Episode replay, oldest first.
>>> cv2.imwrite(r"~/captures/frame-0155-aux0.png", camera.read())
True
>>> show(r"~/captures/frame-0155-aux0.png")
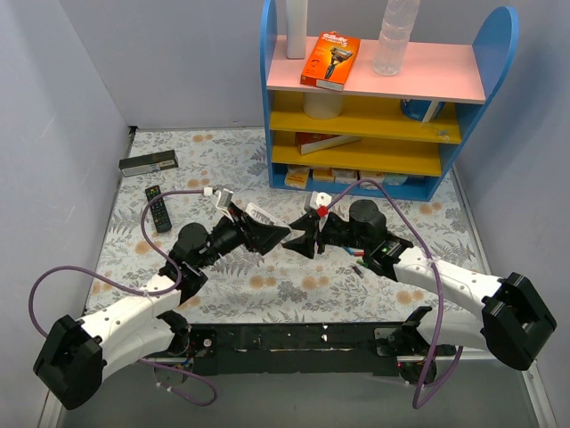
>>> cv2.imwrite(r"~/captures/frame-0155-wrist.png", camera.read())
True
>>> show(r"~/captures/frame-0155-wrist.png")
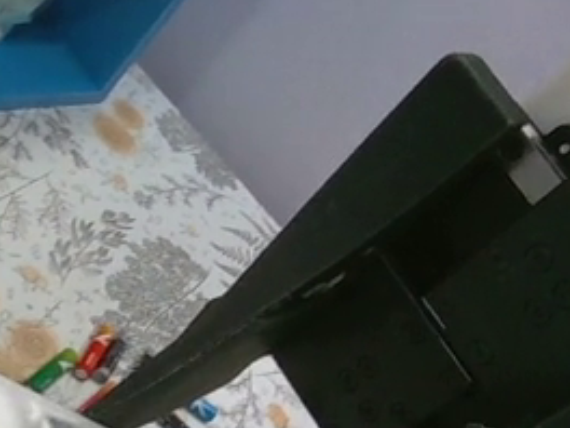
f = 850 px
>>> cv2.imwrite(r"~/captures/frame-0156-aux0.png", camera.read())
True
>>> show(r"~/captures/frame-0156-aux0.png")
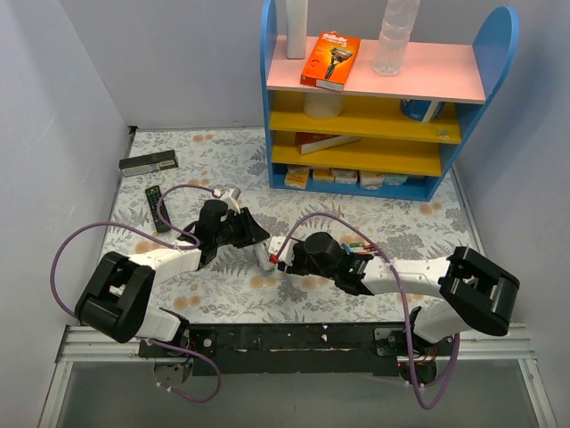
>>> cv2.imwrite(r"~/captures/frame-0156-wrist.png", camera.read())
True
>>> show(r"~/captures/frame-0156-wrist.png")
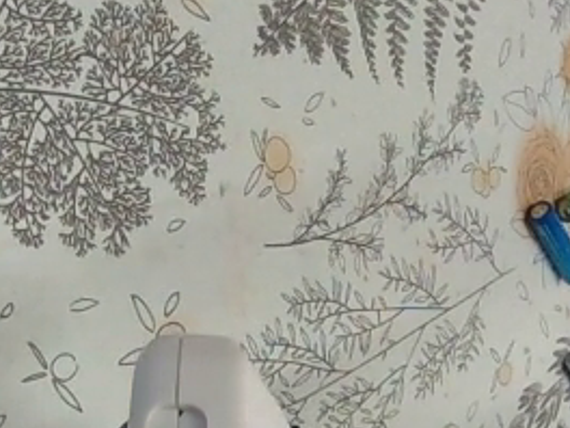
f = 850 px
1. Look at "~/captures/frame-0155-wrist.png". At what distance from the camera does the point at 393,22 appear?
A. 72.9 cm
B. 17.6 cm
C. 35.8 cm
A
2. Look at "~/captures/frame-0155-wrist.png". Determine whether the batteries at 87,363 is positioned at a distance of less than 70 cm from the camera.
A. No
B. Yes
B
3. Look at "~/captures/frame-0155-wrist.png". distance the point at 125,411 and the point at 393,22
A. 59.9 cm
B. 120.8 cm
A
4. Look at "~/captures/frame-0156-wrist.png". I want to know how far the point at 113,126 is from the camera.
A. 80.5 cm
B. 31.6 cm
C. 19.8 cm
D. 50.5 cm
C
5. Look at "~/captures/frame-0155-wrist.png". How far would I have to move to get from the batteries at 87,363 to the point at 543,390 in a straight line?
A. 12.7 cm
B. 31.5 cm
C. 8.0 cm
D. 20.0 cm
B
